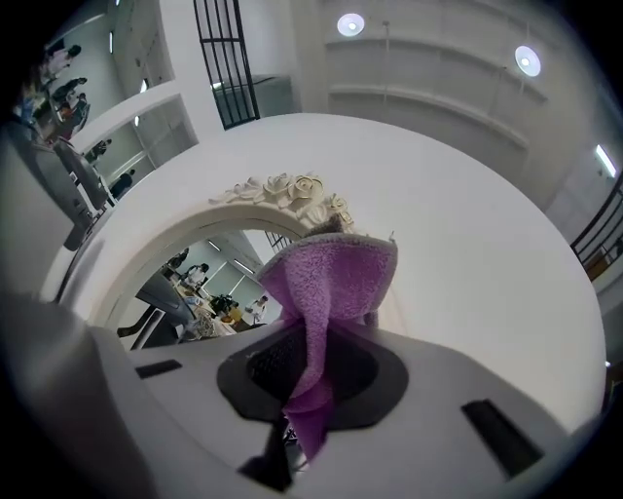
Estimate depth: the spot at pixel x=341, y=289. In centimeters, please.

9.2 cm.

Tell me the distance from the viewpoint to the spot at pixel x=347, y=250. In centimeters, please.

9.0 cm.

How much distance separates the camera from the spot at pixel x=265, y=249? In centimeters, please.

366.7 cm.

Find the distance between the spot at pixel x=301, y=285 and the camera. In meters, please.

0.088 m.

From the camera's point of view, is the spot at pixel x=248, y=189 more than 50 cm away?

Nope.

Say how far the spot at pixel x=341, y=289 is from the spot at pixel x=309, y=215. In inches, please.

4.7 in.

